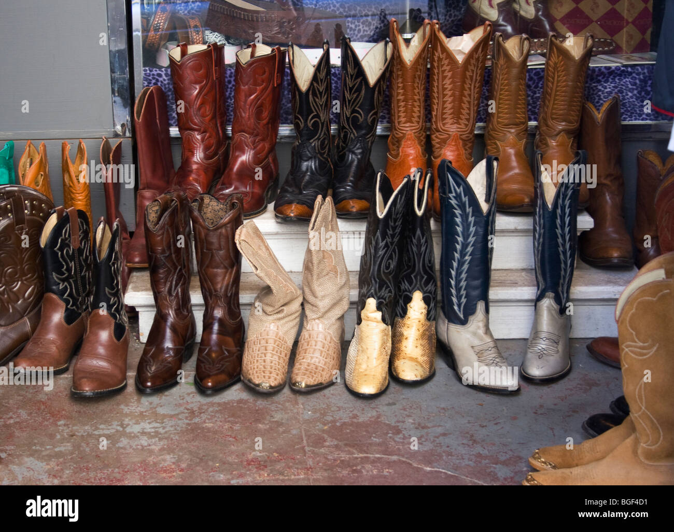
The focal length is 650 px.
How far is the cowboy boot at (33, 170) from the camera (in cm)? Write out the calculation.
Opposite edges: (43, 141), (51, 200)
Physical span ≈ 25.0 cm
Span in pixels = √((51 - 43)² + (200 - 141)²) = 60 px
Depth = focal length · physical span / span in pixels = 650 · 25.0 / 60 = 270.8 cm
